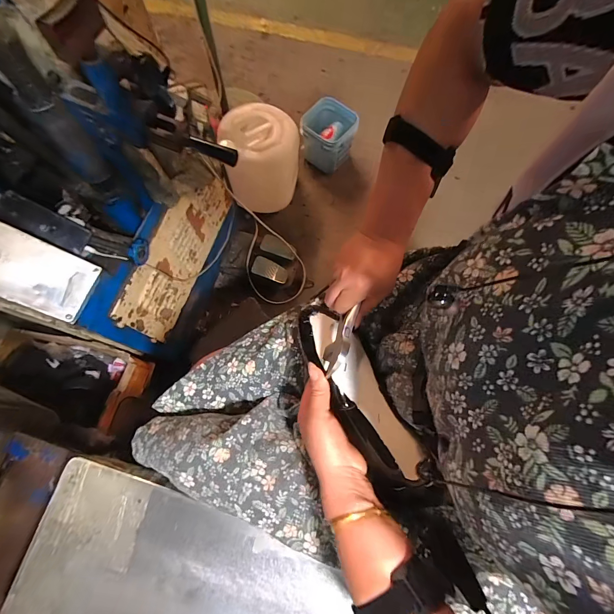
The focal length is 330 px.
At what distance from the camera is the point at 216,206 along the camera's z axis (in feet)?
3.539

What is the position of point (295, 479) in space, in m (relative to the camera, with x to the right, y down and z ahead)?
(-0.015, 0.211, 0.400)

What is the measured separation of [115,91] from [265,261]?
32.59 inches

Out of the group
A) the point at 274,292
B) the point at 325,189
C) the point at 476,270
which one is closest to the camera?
the point at 476,270

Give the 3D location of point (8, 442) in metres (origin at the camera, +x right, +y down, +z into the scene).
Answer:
(-0.491, 0.223, 0.539)

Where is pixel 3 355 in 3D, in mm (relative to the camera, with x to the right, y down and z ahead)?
(-815, 129, 879)

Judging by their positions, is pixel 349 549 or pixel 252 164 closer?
pixel 349 549

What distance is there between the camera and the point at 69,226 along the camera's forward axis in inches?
27.91

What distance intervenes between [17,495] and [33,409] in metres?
0.135

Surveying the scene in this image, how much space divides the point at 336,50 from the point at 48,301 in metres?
1.885

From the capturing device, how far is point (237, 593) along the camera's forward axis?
418 millimetres

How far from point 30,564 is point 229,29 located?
7.427 ft

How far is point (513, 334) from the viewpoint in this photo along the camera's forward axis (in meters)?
0.196

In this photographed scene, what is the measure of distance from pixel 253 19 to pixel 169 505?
2.409m

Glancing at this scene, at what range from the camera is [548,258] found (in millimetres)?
185

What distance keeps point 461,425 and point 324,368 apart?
185mm

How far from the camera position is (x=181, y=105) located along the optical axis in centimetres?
76.5

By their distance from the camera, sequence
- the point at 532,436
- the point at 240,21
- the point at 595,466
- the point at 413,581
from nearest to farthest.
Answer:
the point at 595,466
the point at 532,436
the point at 413,581
the point at 240,21

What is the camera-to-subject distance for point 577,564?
15.5cm

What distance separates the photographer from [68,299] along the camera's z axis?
659 millimetres

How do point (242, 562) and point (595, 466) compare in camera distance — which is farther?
point (242, 562)

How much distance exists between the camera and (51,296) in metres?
0.643
